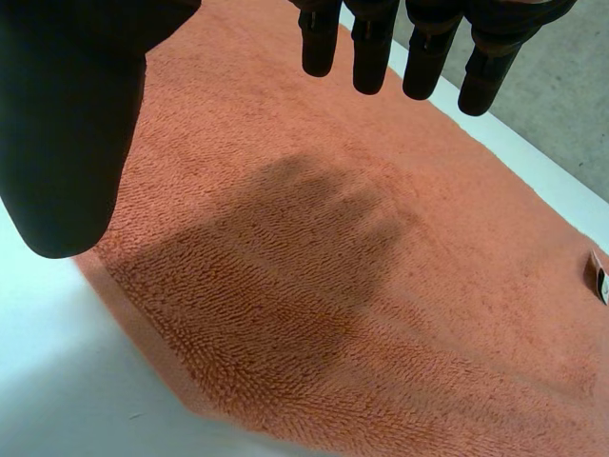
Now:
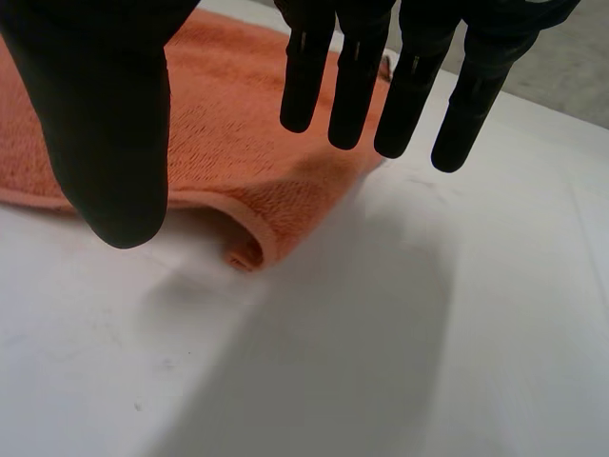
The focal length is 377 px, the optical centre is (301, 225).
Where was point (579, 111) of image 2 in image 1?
out of view
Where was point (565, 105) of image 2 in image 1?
out of view
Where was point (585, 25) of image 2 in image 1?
out of view
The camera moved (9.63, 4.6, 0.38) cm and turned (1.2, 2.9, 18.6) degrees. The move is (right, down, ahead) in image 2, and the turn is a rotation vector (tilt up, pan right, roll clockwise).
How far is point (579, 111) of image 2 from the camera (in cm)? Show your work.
Match in image 1: out of view, so can't triangulate
Depth by eye ≈ 50.0 cm
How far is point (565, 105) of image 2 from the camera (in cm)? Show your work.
Match in image 1: out of view, so can't triangulate
Depth by eye ≈ 50.3 cm
